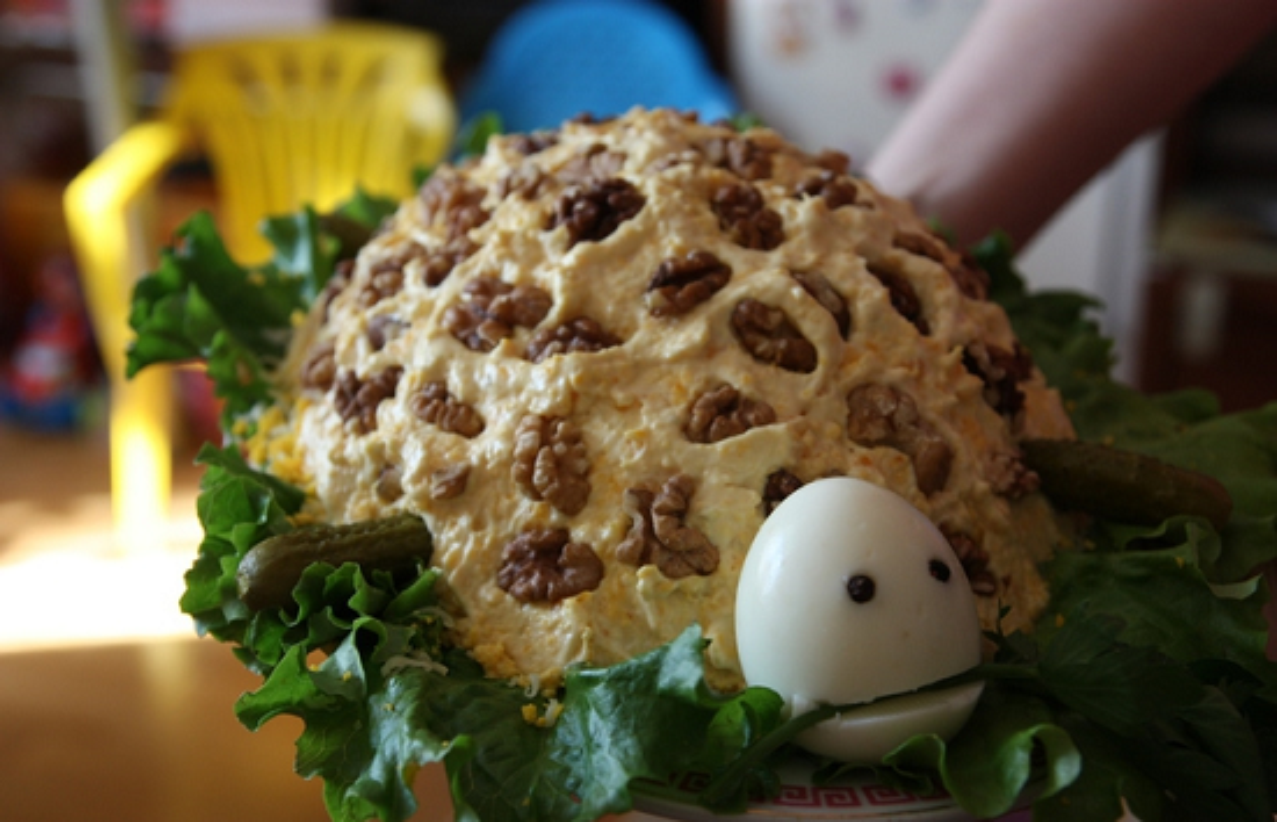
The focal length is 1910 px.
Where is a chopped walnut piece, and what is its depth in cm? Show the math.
Location: (899, 433)
Edges: (853, 391), (948, 477)
Size in pixels = sqrt((948 - 853)**2 + (477 - 391)**2) = 128 px
Physical size ~ 2.7 cm
Distance = focal length * physical size / size in pixels = 1910 * 2.7 / 128 = 40.3 cm
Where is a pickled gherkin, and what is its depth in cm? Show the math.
Location: (1122, 484)
Edges: (1025, 460), (1231, 509)
Size in pixels = sqrt((1231 - 1025)**2 + (509 - 460)**2) = 212 px
Physical size ~ 4.6 cm
Distance = focal length * physical size / size in pixels = 1910 * 4.6 / 212 = 41.4 cm
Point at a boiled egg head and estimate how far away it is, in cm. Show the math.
Location: (857, 618)
Edges: (802, 488), (908, 737)
Size in pixels = sqrt((908 - 802)**2 + (737 - 488)**2) = 271 px
Physical size ~ 5.0 cm
Distance = focal length * physical size / size in pixels = 1910 * 5.0 / 271 = 35.2 cm
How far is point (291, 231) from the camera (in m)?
0.510
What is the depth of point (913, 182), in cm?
55.2
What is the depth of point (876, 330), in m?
0.405
